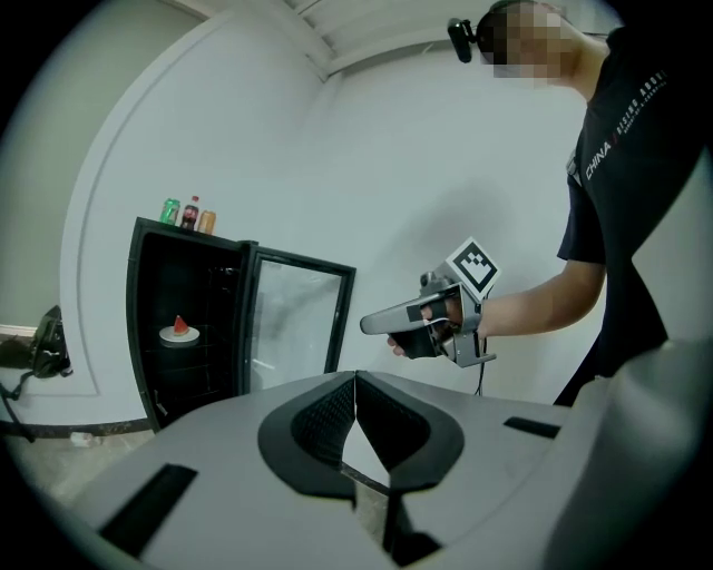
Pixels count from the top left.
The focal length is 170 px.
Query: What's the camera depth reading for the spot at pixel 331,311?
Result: Around 715 mm.
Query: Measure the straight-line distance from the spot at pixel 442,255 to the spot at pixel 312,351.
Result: Around 666 mm.
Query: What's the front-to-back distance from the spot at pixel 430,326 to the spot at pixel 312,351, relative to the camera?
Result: Around 481 mm.
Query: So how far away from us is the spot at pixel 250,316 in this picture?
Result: Around 543 mm.
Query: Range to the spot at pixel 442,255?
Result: Around 593 mm.
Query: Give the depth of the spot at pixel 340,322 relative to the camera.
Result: Around 666 mm.
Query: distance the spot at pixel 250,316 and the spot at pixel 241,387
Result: Around 300 mm.
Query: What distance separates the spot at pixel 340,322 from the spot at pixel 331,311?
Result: Around 75 mm.
